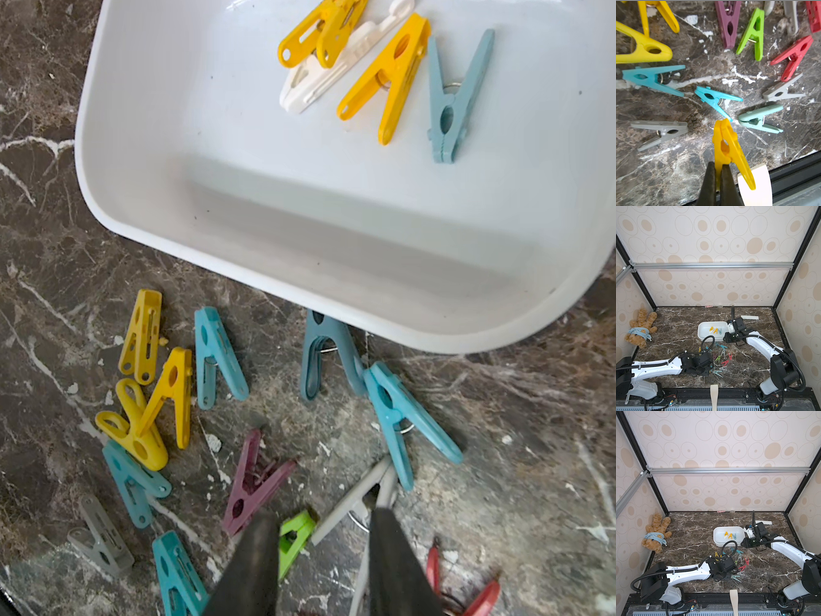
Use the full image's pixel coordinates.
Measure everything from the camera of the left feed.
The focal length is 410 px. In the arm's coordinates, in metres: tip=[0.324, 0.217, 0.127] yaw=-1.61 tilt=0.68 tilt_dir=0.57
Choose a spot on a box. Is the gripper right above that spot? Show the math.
Box: pixel (91, 144)
Going straight down, the gripper lands at: (418, 435)
Offset right in the image ≈ -0.157 m
Offset up in the image ≈ 0.134 m
Image right, in the arm's axes = (cos(yaw), sin(yaw)) = (cos(-1.61), sin(-1.61)) = (-0.039, -0.999)
Image up, in the arm's axes = (-sin(yaw), cos(yaw)) = (0.999, -0.039)
Move = offset right × image right + offset up × image up = -0.157 × (-0.039, -0.999) + 0.134 × (0.999, -0.039) = (0.140, 0.152) m
Goal = tip + move = (0.324, 0.217) + (0.140, 0.152) = (0.464, 0.369) m
Distance to move = √(0.140² + 0.152²) = 0.207 m
Lined up (within 0.02 m)? 0.207 ≥ 0.02, so no
